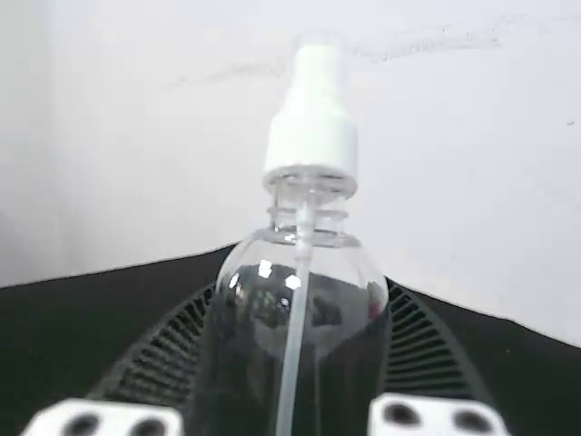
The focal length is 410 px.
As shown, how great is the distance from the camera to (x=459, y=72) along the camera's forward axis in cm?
33.1

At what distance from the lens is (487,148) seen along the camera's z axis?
1.066 feet

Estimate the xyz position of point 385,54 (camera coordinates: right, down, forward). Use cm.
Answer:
(9.0, -14.3, 37.2)

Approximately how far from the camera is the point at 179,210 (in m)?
0.648

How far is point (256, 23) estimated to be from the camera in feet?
1.553

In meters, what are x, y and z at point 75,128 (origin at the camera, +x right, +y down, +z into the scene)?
(-0.405, -0.165, 0.802)

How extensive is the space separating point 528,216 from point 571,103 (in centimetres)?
8.4

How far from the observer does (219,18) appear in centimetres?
51.1

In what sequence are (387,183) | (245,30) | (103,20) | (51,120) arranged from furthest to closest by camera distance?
(51,120) → (103,20) → (245,30) → (387,183)

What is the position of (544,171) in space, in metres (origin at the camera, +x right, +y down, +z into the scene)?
(0.187, -0.031, 0.300)

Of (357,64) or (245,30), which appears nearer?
(357,64)

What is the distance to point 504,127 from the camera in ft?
1.032

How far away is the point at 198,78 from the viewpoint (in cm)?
55.9

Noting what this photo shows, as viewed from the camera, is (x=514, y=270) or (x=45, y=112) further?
(x=45, y=112)

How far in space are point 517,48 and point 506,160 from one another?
0.265 feet

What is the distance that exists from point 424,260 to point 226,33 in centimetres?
35.6

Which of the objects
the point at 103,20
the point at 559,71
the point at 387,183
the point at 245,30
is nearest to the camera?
the point at 559,71

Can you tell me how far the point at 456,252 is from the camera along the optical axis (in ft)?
1.159

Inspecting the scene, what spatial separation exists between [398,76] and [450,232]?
0.144m

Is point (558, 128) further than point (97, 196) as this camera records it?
No

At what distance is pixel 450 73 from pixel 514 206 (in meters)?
0.118

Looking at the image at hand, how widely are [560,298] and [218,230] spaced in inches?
16.60

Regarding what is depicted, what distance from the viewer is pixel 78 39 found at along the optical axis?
2.427 feet
